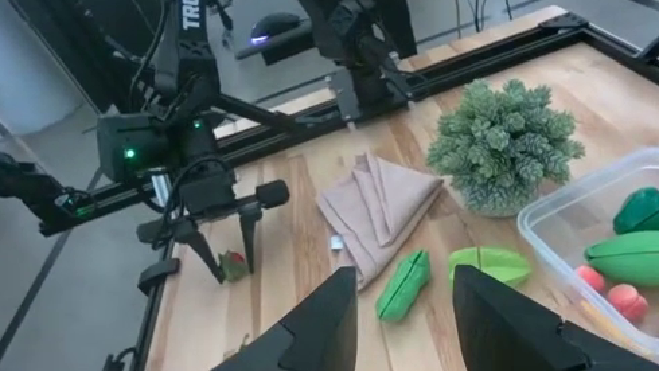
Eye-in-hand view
Q1. Could you check which is nearer to the camera, the surface at (390, 297) or the surface at (525, 22)?
A1. The surface at (390, 297).

Q2. Give the depth of the surface at (601, 213) relative to the camera. Give it in cm.
A2. 43.8 cm.

Q3. How far is the surface at (292, 92) to the surface at (92, 171), in cm?
A3. 151.0 cm.

